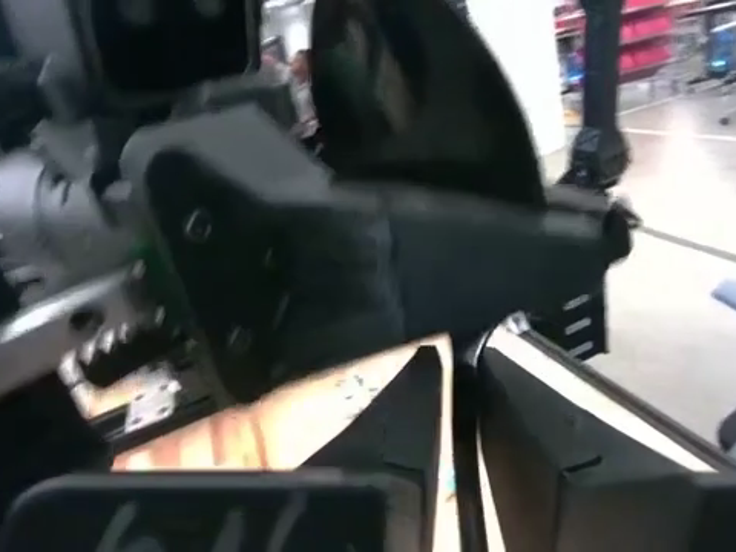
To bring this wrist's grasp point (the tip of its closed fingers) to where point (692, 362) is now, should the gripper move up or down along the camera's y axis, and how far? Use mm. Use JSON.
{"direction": "down", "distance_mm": 280}

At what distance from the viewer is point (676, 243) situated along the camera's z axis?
2.391 metres

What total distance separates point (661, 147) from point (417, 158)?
14.555 feet

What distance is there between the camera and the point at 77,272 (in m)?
0.106

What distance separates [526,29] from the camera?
11.768ft

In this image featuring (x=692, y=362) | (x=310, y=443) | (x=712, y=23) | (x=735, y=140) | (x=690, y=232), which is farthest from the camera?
(x=712, y=23)

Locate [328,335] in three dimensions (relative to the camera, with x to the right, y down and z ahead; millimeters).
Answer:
(-8, 12, 104)

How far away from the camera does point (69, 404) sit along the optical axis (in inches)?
4.17

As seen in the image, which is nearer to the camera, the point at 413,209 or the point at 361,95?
the point at 413,209

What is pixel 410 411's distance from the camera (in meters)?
0.073

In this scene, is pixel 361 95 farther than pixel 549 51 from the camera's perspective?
No

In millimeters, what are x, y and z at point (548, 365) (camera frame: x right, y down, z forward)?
(195, 97, 519)

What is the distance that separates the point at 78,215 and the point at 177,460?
19.76 inches

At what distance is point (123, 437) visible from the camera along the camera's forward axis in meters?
0.573

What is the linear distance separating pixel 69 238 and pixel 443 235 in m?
0.076

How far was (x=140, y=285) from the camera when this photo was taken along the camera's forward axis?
0.338 feet

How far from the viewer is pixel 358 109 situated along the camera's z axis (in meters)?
0.112

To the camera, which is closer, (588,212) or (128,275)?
(588,212)

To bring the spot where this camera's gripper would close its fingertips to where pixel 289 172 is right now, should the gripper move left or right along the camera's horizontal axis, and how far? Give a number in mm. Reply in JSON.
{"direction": "left", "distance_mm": 35}

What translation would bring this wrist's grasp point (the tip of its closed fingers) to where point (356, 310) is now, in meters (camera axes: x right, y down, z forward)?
(-0.022, -0.013, -0.009)

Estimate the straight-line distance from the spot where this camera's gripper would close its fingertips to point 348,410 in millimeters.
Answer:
451

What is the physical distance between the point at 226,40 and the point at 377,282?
0.084 metres

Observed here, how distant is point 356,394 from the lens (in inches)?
21.71

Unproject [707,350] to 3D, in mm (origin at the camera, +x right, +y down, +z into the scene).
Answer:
(1204, 263, 1646)

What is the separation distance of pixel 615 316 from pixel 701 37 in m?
3.941

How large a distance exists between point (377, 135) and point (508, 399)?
0.208 ft

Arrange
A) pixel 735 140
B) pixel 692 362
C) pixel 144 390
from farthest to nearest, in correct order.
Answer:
pixel 735 140, pixel 692 362, pixel 144 390
